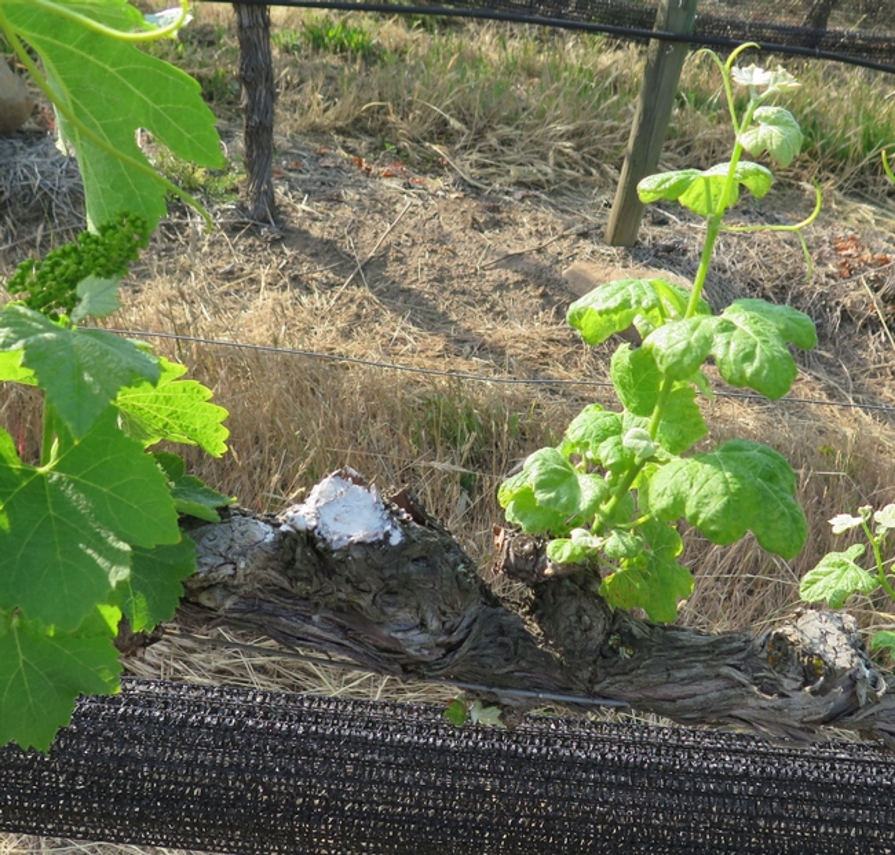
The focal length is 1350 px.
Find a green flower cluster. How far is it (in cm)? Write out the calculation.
Location: (79, 265)
Edges: (19, 298), (148, 225)
Apparent size = sqrt((148 - 19)**2 + (298 - 225)**2) = 148 px
True size ~ 8.4 cm
Depth = focal length * true size / apparent size = 1350 * 8.4 / 148 = 76.6 cm
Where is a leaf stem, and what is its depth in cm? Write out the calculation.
Location: (48, 435)
Edges: (46, 466), (50, 404)
Apparent size = sqrt((50 - 46)**2 + (466 - 404)**2) = 62 px
True size ~ 3.9 cm
Depth = focal length * true size / apparent size = 1350 * 3.9 / 62 = 84.9 cm
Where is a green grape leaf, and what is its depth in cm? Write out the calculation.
Location: (737, 344)
Edges: (643, 347), (815, 343)
Apparent size = sqrt((815 - 643)**2 + (347 - 343)**2) = 172 px
True size ~ 11.1 cm
Depth = focal length * true size / apparent size = 1350 * 11.1 / 172 = 87.1 cm
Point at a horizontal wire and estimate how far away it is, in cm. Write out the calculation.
Location: (388, 675)
Edges: (165, 634), (628, 704)
Apparent size = sqrt((628 - 165)**2 + (704 - 634)**2) = 468 px
True size ~ 37.7 cm
Depth = focal length * true size / apparent size = 1350 * 37.7 / 468 = 108.8 cm
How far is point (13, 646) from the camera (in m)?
0.86
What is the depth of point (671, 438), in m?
0.96
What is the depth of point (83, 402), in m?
0.71
